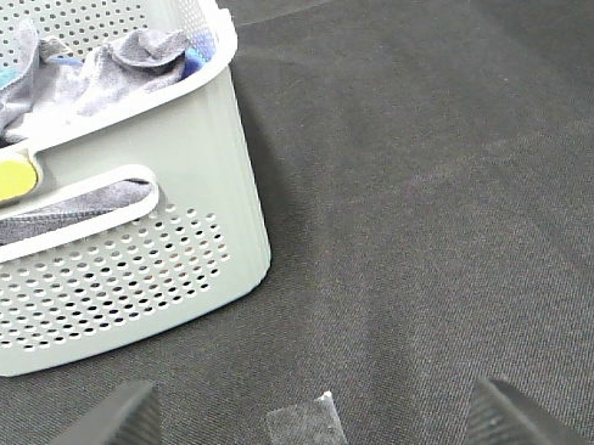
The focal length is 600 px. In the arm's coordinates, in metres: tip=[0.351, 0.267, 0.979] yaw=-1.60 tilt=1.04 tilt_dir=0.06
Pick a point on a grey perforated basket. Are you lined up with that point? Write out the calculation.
Grey perforated basket: pixel (107, 274)
Spot straight below the gripper: below the image
Error right in the image ≈ -0.148 m
Error up in the image ≈ 0.181 m
Image right, in the arm's axes = (cos(yaw), sin(yaw)) = (cos(-1.60), sin(-1.60)) = (-0.029, -1.000)
Image up, in the arm's axes = (-sin(yaw), cos(yaw)) = (1.000, -0.029)
Move = error right × image right + error up × image up = -0.148 × (-0.029, -1.000) + 0.181 × (1.000, -0.029) = (0.185, 0.143) m
Target = tip + move = (0.351, 0.267) + (0.185, 0.143) = (0.536, 0.410) m
Distance to move = √(0.185² + 0.143²) = 0.234 m
Lined up (within 0.02 m)? 0.234 ≥ 0.02, so no
